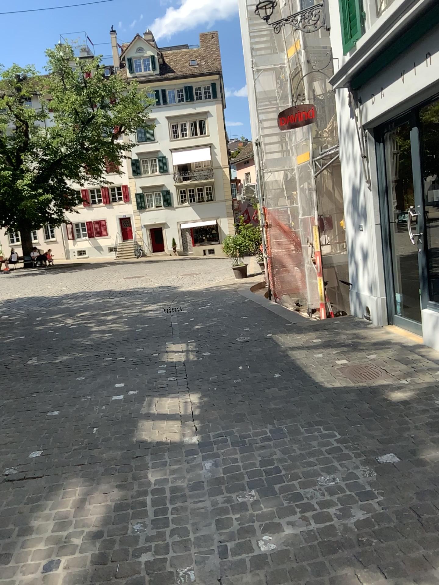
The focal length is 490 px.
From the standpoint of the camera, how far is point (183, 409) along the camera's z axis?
4.11 meters

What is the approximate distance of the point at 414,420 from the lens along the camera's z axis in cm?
328

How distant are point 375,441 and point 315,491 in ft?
2.21

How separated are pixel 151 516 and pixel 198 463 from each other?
591 millimetres

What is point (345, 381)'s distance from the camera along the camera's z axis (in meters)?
4.25

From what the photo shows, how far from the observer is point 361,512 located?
236 centimetres

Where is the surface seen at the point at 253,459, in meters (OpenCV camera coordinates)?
(0.21, 1.05, 3.04)

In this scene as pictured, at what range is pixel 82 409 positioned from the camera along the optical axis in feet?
14.2

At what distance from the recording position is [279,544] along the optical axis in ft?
7.27

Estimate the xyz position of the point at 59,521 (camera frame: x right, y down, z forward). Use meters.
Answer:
(-0.84, 1.20, 2.57)

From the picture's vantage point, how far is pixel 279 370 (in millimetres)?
4867

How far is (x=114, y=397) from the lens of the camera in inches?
179

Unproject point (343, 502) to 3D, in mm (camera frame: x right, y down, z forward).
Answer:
(612, 1059, 2451)

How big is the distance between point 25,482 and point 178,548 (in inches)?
50.2

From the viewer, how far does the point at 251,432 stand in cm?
347

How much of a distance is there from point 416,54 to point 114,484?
4.39 meters
